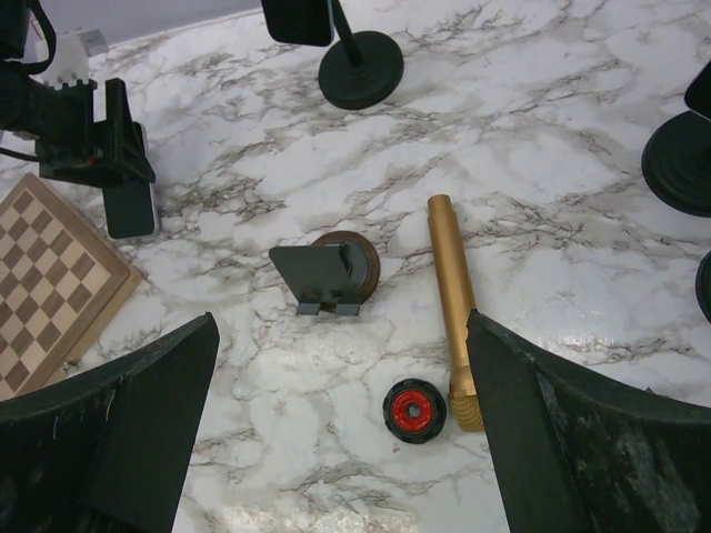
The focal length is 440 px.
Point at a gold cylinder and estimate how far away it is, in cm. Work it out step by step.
Location: (448, 247)
Endpoints: (443, 194), (472, 431)
Size in pixels = sqrt((472 - 443)^2 + (431 - 194)^2) = 239 px
Actual size: about 23.3 cm
Depth = focal length * actual size / size in pixels = 440 * 23.3 / 239 = 42.9 cm
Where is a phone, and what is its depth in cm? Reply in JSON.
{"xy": [294, 21], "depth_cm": 42.5}
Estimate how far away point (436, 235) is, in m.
0.45
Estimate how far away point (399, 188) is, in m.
0.50
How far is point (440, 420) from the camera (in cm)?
39.5
